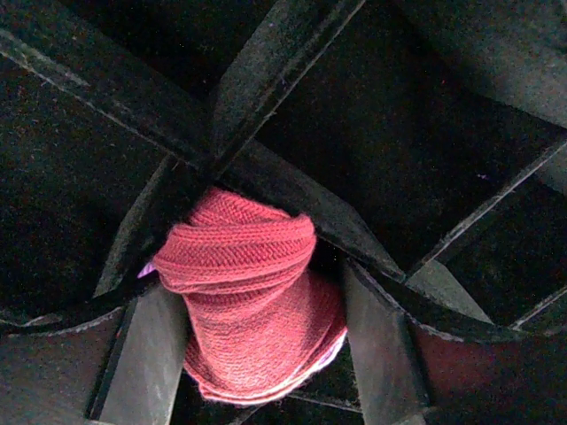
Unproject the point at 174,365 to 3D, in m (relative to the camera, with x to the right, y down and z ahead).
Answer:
(-0.037, 0.052, 0.118)

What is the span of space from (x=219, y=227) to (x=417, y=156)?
105 millimetres

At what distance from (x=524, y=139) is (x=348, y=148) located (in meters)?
0.066

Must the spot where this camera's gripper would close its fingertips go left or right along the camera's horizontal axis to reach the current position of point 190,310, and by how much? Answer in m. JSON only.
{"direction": "left", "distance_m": 0.022}

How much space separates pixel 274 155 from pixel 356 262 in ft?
0.183

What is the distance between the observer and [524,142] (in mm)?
122

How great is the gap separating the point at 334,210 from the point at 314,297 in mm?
37

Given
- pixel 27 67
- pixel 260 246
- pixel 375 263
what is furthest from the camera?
pixel 375 263

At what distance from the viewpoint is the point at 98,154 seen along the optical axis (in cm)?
13.6

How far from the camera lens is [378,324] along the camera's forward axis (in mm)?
91

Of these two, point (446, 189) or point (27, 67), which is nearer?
point (27, 67)

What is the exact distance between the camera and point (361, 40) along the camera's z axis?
0.434 feet

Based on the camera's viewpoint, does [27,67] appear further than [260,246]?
No

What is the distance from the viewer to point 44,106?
4.85 inches

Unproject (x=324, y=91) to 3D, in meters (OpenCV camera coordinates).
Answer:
(0.017, -0.050, 0.141)

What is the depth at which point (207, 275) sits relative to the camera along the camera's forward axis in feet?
0.300

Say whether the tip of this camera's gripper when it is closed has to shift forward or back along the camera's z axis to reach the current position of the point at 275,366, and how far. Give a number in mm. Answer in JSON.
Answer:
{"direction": "back", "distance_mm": 31}

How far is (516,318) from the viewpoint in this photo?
6.93 inches

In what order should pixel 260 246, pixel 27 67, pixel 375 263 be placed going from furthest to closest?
pixel 375 263 > pixel 260 246 > pixel 27 67

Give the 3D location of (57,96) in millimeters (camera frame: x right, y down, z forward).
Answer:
(-80, -42, 122)

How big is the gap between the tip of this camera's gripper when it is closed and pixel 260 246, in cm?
5.6

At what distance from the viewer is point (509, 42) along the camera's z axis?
92 mm

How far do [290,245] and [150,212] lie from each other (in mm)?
48

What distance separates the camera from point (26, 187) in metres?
0.136

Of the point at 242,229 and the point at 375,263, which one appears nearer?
the point at 242,229

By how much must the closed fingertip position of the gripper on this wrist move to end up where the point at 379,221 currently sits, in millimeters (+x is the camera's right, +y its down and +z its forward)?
(50, -14, 9)
